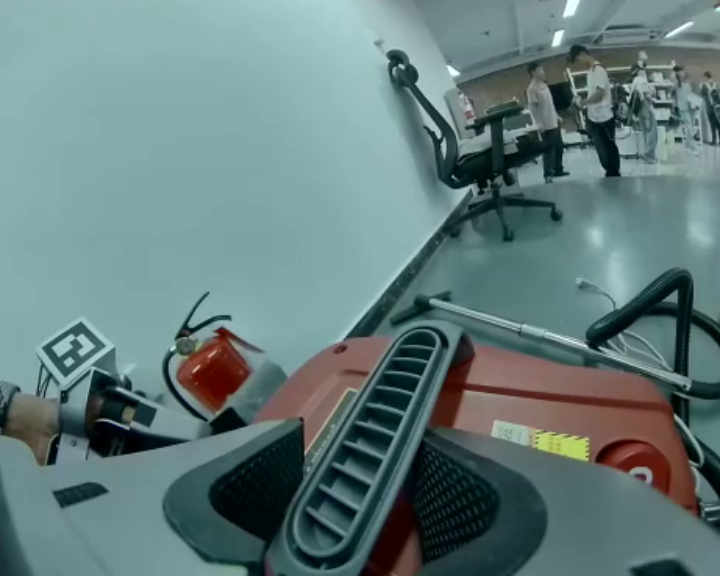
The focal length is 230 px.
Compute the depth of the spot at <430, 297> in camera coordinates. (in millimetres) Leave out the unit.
831

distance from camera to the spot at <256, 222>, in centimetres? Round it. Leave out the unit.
58

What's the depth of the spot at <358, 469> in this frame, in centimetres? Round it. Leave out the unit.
7

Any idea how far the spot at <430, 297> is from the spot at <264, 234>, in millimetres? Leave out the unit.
584

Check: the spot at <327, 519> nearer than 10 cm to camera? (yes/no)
Yes

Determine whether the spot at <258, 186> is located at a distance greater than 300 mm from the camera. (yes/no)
Yes

